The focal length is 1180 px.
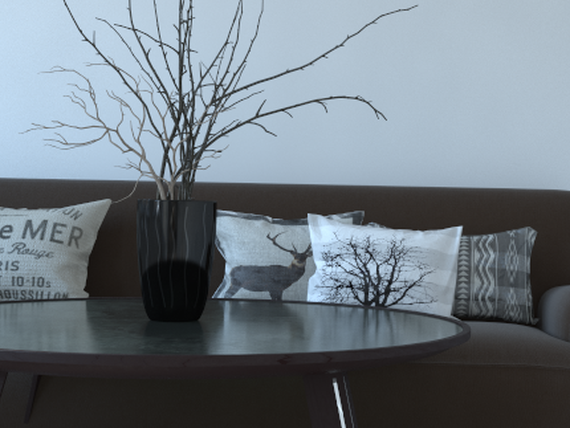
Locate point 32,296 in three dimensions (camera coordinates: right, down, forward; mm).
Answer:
(-734, 238, 3496)

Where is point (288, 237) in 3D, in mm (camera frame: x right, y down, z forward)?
(11, 69, 3446)

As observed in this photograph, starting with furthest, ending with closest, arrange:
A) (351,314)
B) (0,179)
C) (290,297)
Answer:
(0,179)
(290,297)
(351,314)

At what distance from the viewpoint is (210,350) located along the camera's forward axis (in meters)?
2.12

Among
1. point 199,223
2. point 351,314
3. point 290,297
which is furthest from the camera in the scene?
point 290,297

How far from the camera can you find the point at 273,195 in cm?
371

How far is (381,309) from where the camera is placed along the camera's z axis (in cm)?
306

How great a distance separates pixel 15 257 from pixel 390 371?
1230mm

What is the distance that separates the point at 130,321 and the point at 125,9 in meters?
1.65

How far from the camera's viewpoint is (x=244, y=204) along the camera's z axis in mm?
3703

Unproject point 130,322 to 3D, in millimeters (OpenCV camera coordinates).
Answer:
(-336, 237, 2607)

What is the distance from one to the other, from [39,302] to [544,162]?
172cm

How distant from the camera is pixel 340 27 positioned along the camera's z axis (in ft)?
12.9

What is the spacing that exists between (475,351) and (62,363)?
1262 mm

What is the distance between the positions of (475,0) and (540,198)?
2.38ft

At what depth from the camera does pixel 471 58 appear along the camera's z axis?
388cm

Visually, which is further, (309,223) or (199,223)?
(309,223)

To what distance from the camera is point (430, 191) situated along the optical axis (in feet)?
12.1

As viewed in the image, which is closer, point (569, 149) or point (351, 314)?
point (351, 314)

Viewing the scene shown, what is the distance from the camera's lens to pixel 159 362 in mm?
2013

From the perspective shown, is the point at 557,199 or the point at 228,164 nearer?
the point at 557,199

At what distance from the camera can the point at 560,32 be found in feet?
12.6

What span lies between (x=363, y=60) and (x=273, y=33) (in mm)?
317
